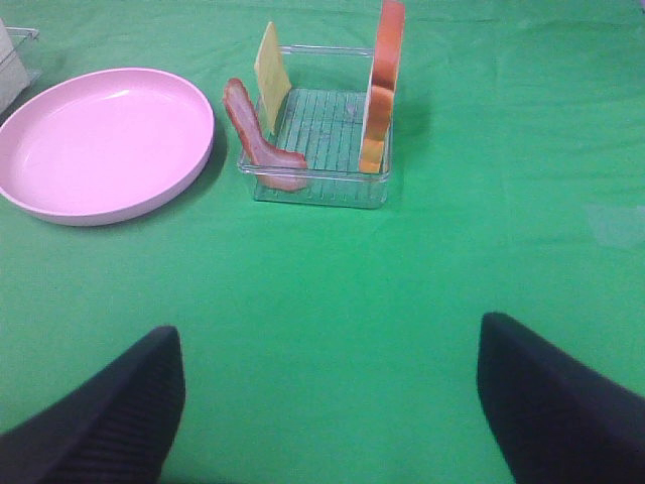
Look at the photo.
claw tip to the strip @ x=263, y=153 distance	35.1 cm
